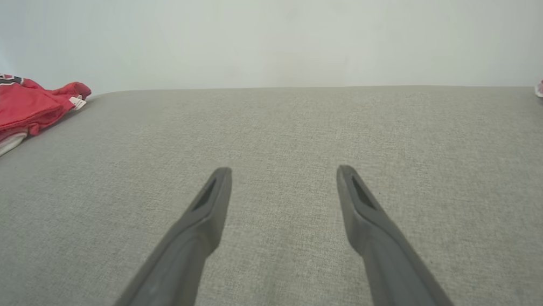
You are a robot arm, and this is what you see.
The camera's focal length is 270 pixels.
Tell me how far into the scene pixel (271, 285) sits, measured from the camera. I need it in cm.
~15.9 centimetres.
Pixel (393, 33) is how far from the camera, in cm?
~48.6 centimetres.
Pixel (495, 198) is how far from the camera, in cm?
~17.2 centimetres.
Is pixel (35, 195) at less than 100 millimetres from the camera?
No.
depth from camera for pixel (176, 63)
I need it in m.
~0.694 metres.
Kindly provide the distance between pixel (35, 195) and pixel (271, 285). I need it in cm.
~28.7 centimetres.
